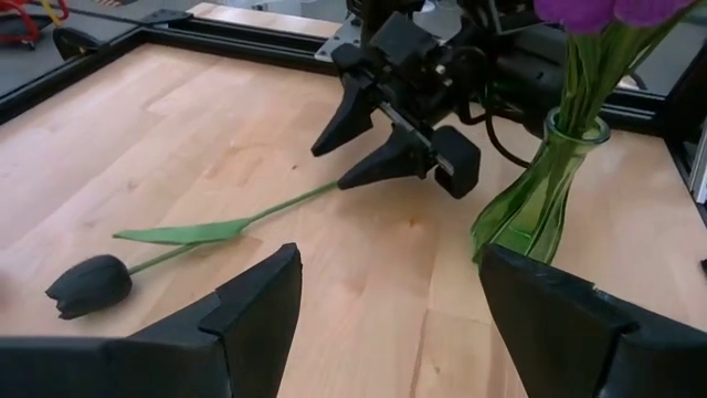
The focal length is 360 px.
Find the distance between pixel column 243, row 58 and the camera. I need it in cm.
51.7 centimetres
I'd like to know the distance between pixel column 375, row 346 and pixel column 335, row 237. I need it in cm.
9.7 centimetres
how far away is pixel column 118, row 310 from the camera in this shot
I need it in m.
0.251 metres
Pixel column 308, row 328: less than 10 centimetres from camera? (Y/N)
N
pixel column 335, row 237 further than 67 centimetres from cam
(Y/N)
N
